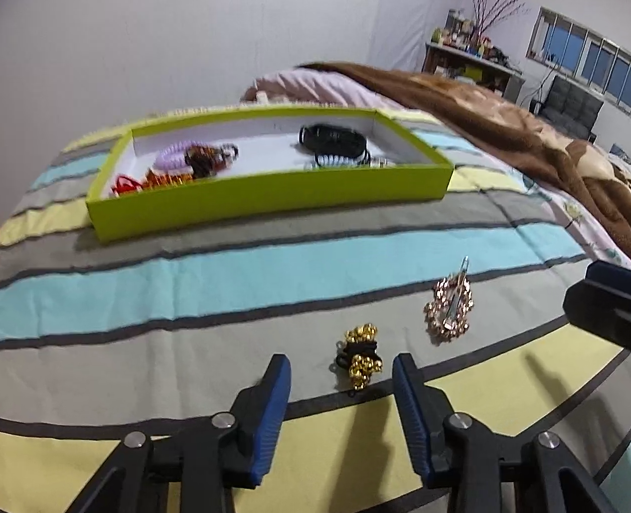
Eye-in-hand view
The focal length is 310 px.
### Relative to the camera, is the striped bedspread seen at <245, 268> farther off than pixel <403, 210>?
No.

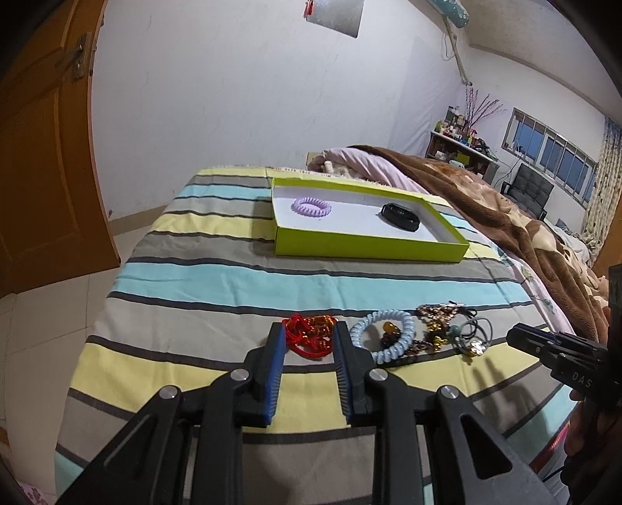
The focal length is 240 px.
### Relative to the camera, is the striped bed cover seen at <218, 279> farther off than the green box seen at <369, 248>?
No.

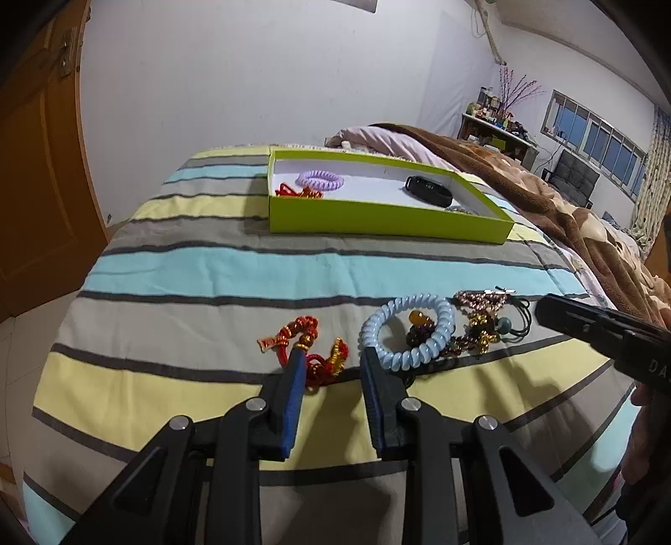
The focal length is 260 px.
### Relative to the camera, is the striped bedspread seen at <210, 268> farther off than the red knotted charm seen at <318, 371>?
Yes.

